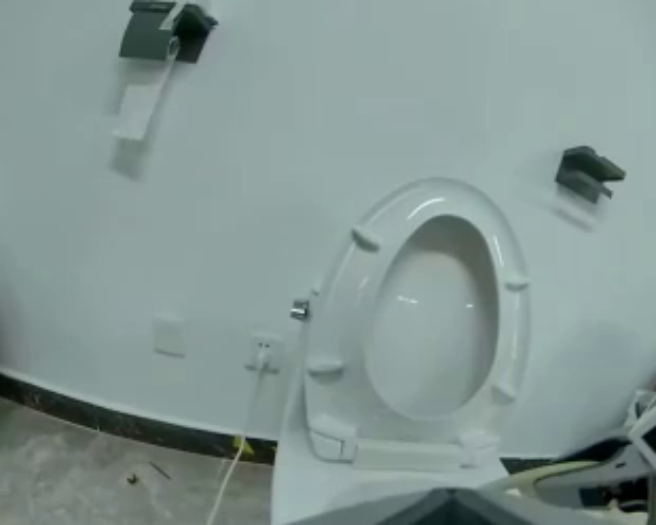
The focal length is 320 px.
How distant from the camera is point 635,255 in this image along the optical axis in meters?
0.75

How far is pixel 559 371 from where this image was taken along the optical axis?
2.651ft

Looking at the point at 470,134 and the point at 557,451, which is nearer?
the point at 470,134

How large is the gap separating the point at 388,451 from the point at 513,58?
98.3cm

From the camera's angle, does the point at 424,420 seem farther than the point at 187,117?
No

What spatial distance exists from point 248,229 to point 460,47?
0.69 metres

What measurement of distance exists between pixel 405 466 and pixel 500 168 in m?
0.75

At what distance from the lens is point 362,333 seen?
433mm

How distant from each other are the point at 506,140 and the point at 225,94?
0.70 m

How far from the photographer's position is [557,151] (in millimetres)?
744

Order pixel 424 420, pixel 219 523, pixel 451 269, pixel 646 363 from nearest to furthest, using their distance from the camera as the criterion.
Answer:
pixel 424 420, pixel 451 269, pixel 219 523, pixel 646 363

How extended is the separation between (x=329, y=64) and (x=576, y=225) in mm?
800

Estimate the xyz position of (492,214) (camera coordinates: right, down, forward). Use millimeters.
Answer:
(254, -87, 473)

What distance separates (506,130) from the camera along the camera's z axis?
0.75 m

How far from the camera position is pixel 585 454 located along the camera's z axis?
0.633 feet

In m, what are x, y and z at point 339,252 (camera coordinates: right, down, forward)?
(0.016, -0.014, 0.468)

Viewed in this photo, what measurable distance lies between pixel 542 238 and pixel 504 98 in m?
0.40

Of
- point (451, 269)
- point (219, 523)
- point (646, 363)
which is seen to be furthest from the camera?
point (646, 363)

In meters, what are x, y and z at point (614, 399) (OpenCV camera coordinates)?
(1.063, 0.496, 0.800)

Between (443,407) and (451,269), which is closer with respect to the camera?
(443,407)

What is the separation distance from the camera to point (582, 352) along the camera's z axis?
79.6 cm

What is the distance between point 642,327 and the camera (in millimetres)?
767

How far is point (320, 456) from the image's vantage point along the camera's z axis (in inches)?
16.48
